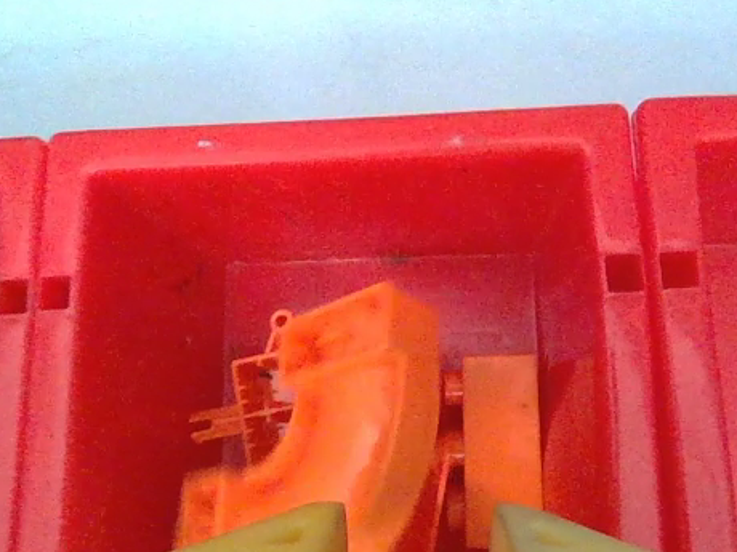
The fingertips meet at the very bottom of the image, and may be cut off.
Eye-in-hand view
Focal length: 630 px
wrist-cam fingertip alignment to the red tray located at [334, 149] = left: 1.7 centimetres; up: 4.4 centimetres
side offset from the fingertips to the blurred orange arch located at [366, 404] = left: 1.1 centimetres
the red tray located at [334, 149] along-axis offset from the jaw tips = 5.9 centimetres
